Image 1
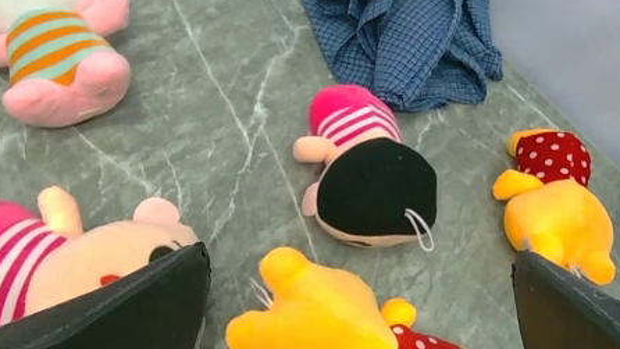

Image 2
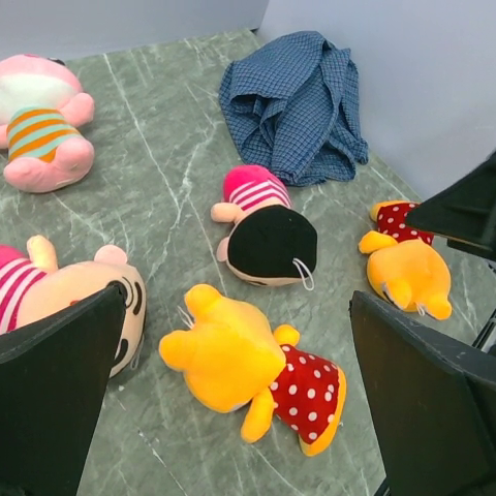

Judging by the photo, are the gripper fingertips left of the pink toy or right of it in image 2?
right

